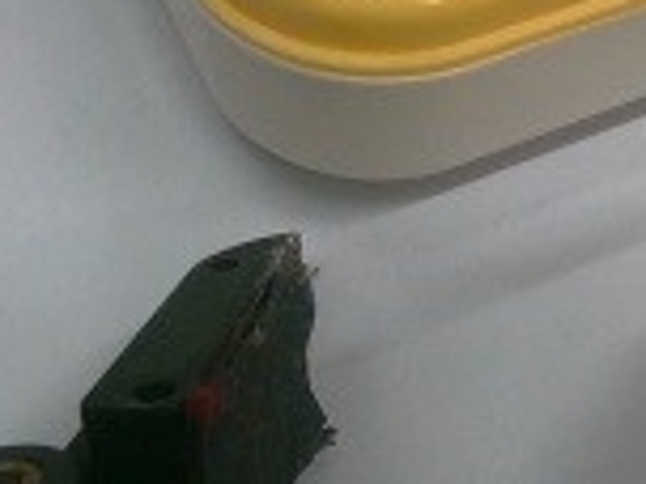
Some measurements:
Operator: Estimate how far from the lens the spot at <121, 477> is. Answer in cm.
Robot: about 6.8 cm
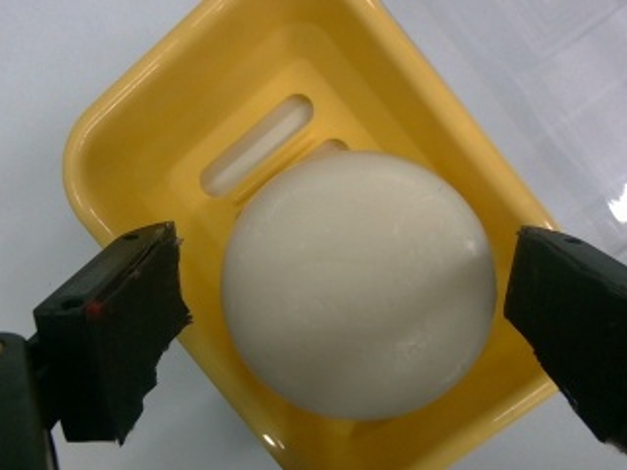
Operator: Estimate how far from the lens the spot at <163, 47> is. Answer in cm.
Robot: about 10.1 cm
